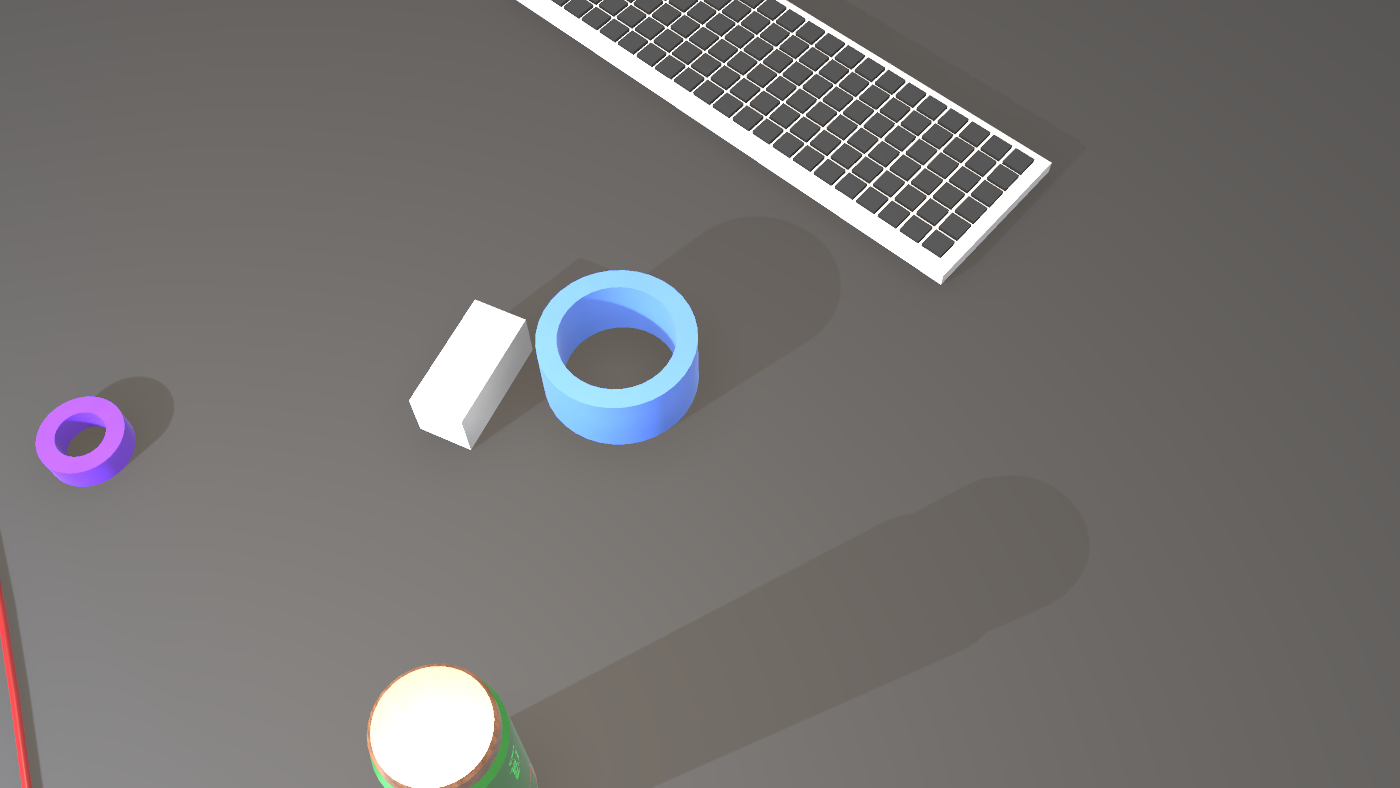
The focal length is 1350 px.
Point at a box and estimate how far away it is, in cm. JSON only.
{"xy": [472, 374], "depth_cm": 85.1}
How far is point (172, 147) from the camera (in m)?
0.99
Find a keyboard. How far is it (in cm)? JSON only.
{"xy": [819, 116], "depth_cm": 98.0}
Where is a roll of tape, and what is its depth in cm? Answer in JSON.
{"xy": [610, 311], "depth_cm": 89.4}
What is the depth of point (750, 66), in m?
1.00
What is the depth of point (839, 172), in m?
0.95
